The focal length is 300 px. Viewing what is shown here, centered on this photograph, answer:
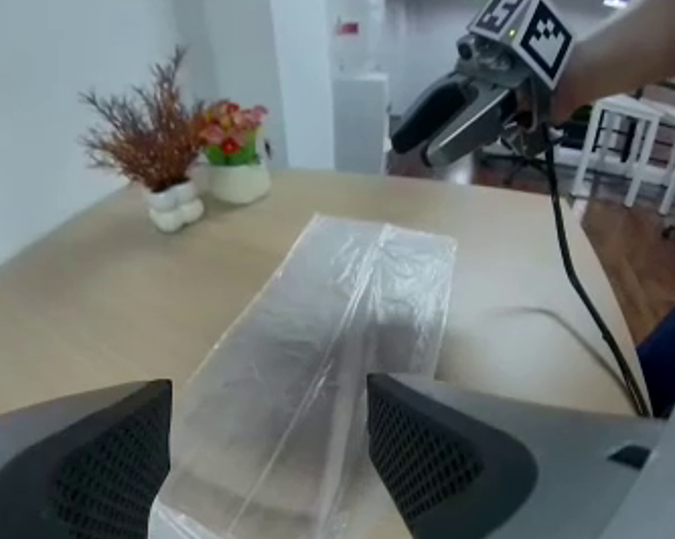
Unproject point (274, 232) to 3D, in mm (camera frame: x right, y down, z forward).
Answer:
(-102, -61, 490)

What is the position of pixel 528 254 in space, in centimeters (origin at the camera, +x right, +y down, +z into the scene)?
(28.2, -1.7, 43.4)

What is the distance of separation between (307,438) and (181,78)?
102.5cm

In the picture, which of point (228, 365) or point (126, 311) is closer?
point (228, 365)

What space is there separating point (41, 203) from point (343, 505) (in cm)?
78.8

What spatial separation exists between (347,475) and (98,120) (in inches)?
34.12

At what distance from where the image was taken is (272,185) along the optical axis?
632mm

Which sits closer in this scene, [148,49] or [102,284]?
[102,284]

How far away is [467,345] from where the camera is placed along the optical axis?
323mm

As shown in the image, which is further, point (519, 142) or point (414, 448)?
point (519, 142)

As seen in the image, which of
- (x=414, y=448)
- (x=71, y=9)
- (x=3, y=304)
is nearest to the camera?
(x=414, y=448)

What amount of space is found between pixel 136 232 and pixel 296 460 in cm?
49.5

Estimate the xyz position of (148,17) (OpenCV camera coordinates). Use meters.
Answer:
(-0.508, -0.723, 0.583)

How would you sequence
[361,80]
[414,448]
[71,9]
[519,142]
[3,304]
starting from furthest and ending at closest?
[361,80] → [71,9] → [3,304] → [519,142] → [414,448]

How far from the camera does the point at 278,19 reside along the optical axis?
791 mm

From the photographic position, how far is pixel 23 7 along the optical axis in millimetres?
278

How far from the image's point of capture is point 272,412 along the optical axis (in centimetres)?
26.6

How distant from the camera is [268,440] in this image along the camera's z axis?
0.804 feet

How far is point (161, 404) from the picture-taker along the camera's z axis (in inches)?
3.17

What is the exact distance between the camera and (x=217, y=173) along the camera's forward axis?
53.7cm

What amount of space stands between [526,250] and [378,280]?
0.781ft

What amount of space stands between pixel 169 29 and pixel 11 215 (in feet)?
2.34

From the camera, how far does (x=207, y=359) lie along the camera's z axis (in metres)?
0.30
